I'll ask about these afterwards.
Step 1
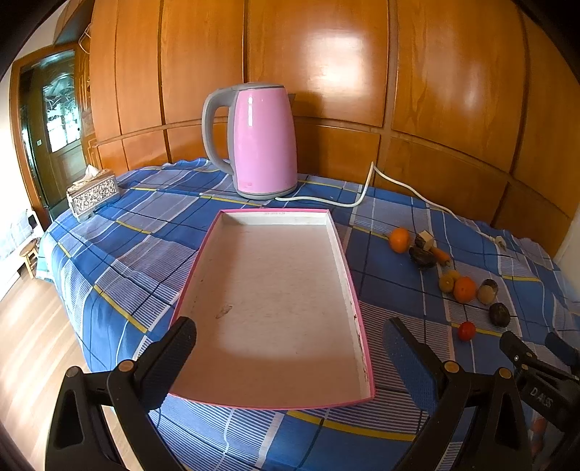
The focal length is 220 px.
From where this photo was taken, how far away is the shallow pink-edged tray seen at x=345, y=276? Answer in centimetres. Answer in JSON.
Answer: {"result_cm": 25.6}
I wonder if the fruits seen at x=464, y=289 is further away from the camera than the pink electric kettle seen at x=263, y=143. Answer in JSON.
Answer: {"result": false}
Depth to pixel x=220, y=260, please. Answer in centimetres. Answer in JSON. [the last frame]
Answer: {"result_cm": 30.7}
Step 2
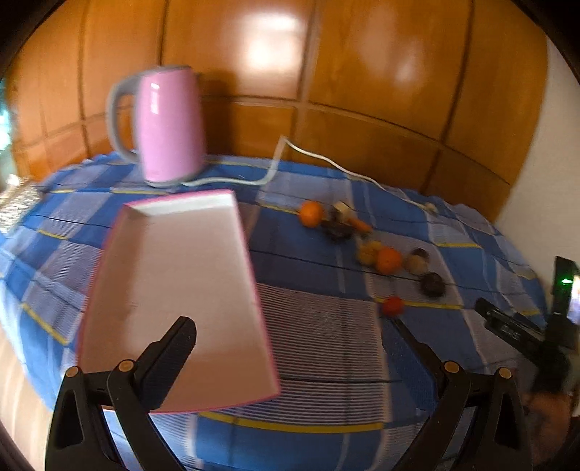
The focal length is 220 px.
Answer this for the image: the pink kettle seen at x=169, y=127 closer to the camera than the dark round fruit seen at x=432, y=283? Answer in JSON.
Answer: {"result": false}
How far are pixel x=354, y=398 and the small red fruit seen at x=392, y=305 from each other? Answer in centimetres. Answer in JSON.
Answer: {"result_cm": 11.7}
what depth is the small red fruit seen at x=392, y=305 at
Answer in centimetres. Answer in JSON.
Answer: {"result_cm": 23.4}
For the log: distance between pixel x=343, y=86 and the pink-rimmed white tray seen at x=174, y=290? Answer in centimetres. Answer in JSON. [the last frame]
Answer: {"result_cm": 51.7}
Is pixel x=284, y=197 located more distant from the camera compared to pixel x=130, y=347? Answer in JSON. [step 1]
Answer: {"result": true}
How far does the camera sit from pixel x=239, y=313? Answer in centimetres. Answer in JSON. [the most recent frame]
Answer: {"result_cm": 21.4}
